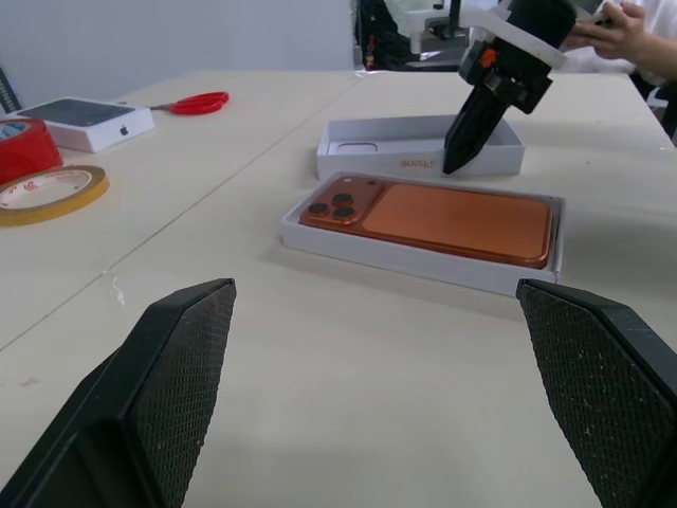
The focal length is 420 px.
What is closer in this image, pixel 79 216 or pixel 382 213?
pixel 382 213

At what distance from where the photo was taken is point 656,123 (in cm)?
46.4

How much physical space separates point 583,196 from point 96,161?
495mm

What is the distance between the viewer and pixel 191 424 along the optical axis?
0.242ft

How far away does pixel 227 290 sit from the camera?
0.098 meters

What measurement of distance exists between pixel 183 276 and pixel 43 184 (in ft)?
0.866

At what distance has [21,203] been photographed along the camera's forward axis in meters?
0.391

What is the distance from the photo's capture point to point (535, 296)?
94 mm

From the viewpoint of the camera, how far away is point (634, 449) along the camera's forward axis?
0.062 m

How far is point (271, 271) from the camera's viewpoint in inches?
10.73

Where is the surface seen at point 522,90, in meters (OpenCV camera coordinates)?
(0.130, -0.117, 0.294)

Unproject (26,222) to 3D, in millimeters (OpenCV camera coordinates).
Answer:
(-268, -28, 355)

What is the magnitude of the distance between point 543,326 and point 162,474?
0.079 meters

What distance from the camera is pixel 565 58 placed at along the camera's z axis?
273 mm

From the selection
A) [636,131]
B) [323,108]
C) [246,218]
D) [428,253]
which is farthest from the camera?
[323,108]

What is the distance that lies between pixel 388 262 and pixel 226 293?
0.174 m

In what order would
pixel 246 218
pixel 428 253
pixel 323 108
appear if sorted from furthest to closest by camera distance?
pixel 323 108 → pixel 246 218 → pixel 428 253

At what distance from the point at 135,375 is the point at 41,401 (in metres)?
0.187

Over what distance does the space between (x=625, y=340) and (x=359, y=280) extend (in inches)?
7.65

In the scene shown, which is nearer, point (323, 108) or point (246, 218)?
point (246, 218)

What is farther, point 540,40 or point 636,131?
point 636,131

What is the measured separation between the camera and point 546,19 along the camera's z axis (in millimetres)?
270

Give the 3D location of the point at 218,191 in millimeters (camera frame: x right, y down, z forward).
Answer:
(-109, -58, 379)
